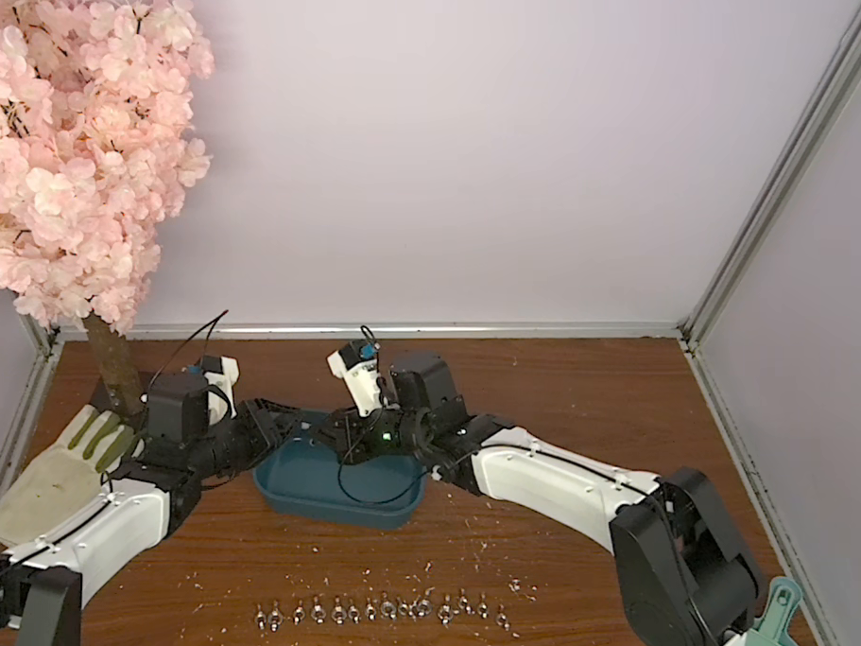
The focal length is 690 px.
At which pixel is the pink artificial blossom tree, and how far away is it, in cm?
(55, 134), 73.0 cm
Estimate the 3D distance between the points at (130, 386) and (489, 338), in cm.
63.1
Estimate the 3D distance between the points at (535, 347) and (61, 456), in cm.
81.8
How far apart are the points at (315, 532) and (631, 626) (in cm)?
49.8
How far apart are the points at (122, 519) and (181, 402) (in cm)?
14.8
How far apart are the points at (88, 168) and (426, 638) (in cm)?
67.8
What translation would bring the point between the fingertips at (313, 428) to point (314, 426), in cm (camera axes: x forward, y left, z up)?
-1.0, -0.1, 0.4
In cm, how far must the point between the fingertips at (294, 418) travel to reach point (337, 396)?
8.1
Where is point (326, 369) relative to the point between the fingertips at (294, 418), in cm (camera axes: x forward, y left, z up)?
-4.2, -4.2, 6.3
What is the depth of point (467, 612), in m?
0.893
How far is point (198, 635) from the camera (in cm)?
89.2
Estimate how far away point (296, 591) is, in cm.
92.6
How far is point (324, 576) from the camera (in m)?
0.940
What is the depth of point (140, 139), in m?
0.761
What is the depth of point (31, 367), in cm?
125.8
